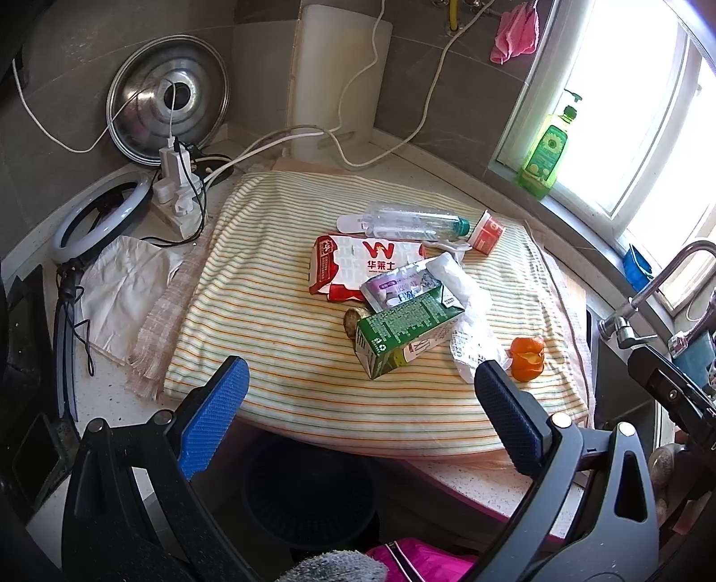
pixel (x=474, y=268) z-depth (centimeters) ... 40.1
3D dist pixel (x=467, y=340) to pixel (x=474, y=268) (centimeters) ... 16.4
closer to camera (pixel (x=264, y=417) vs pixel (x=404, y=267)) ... pixel (x=264, y=417)
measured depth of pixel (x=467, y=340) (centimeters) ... 27.4
